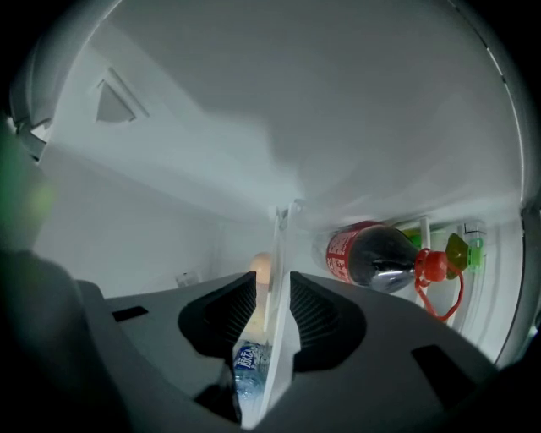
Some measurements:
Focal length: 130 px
**Question:** Is it the cola bottle located at [372, 254] or the surface at [350, 219] that's farther from the camera?
**Answer:** surface at [350, 219]

**Question:** The surface at [169, 247]: more than 40 centimeters from the lens or not? (yes/no)
**Answer:** No.

**Question:** Say the depth of the surface at [359, 231]. (in centimetres) Just the number.
**Answer:** 17.3

**Question:** What distance separates the cola bottle located at [372, 254] from the surface at [359, 231], in centimetres? Just the number.
**Answer:** 4.6

**Question:** From the camera, how far is the surface at [286, 184], in centimetres? Just the number.
**Answer:** 9.9

**Question:** In terms of depth, which comes first from the camera: the surface at [226, 194] or the surface at [165, 195]?
**Answer:** surface at [226, 194]

**Question:** How far is the surface at [226, 194] from the surface at [169, 247], in centimetres? Just the number.
**Answer:** 17.4

**Question:** Give an estimate of the distance between the surface at [350, 219] and the surface at [286, 184]. (in centimetres) Just the number.
**Answer:** 13.6

